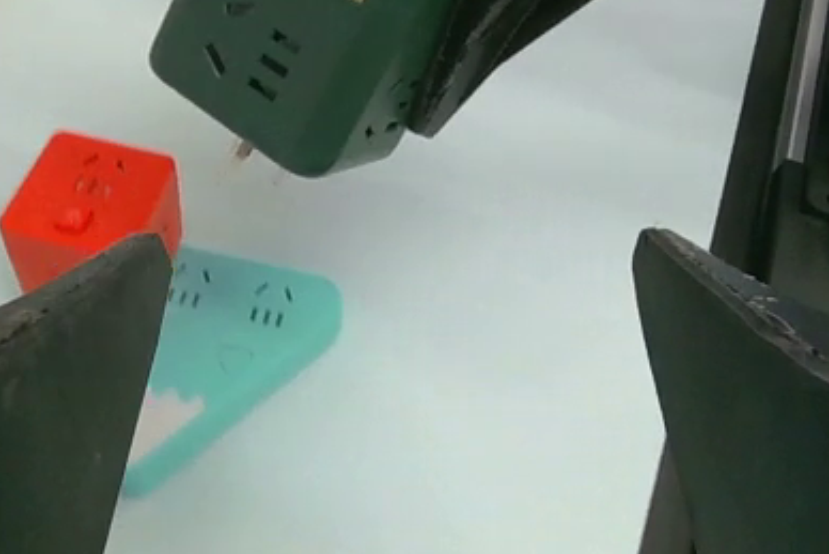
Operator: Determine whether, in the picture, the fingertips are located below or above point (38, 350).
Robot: above
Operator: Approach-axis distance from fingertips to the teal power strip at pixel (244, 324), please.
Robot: around 0.110 metres
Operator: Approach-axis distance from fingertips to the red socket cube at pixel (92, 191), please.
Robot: around 0.138 metres
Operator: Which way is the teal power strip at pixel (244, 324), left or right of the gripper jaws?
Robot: left
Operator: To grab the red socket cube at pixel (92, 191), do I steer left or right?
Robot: left
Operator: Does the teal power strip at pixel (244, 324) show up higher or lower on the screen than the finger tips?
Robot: lower
